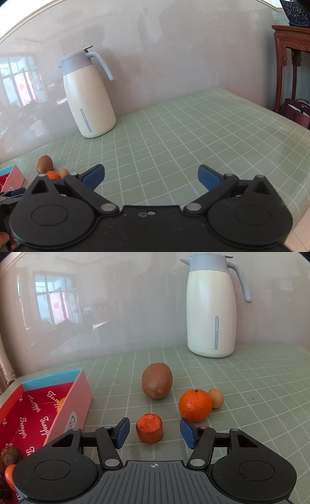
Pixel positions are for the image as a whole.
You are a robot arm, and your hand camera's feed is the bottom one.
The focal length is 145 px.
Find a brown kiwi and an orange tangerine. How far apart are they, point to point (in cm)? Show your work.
Brown kiwi: pixel (157, 383), depth ~ 19.5 cm
Orange tangerine: pixel (195, 405), depth ~ 15.5 cm
Offset across the image ~ 4.8 cm
Depth offset = 19.5 - 15.5 = 4.0 cm
Distance = sqrt(offset across the image**2 + depth offset**2) = sqrt(4.8**2 + 4.0**2) = 6.2 cm
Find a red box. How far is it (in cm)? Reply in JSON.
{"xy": [38, 419], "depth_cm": 19.3}
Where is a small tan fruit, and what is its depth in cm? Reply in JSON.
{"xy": [216, 398], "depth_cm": 17.4}
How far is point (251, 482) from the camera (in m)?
0.040
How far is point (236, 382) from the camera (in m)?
0.229
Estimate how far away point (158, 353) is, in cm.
36.6
